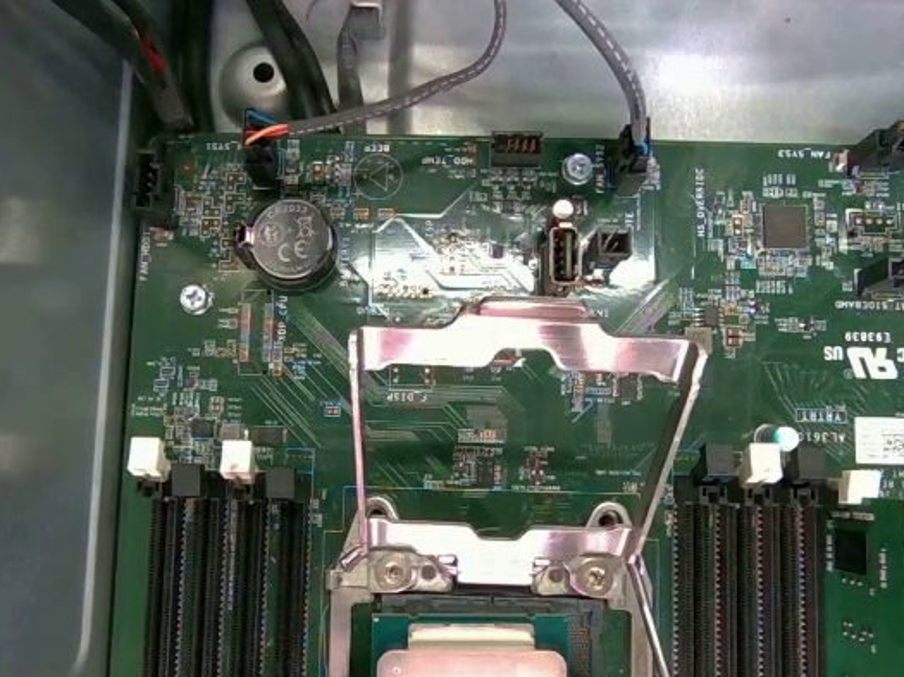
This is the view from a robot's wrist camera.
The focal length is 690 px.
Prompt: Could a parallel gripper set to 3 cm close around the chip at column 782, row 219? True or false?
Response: true

